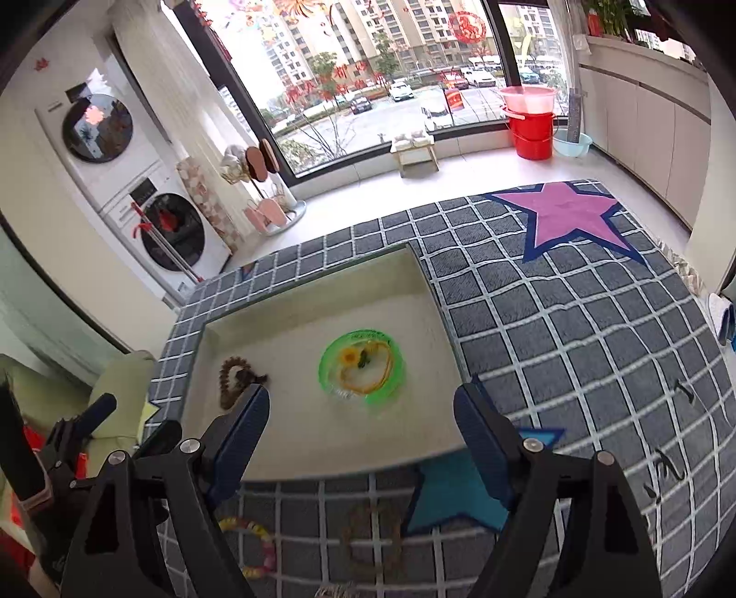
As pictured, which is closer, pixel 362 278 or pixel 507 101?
pixel 362 278

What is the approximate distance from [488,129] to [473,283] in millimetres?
1827

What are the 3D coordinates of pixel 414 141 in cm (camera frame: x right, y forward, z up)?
(32.5, 146.2, 104.4)

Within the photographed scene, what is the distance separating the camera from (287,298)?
12.71 inches

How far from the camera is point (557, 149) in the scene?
126.1 centimetres

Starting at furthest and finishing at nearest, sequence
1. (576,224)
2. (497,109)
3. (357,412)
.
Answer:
(497,109), (576,224), (357,412)

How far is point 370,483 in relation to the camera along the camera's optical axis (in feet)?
0.61

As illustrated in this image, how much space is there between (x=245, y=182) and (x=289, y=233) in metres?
0.52

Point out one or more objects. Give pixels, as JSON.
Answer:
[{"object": "green ring", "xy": [362, 366]}]

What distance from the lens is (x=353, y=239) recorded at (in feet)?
1.27

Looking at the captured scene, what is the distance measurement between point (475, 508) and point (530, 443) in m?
0.12

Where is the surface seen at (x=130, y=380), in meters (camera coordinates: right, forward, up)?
(-0.582, 0.527, -0.169)

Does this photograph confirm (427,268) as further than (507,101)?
No

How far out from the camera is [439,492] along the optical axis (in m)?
0.17

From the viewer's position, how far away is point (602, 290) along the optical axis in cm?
19.9

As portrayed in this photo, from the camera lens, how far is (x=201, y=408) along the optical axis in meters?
0.29

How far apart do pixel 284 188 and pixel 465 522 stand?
6.699 feet

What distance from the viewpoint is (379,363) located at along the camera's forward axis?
0.24m
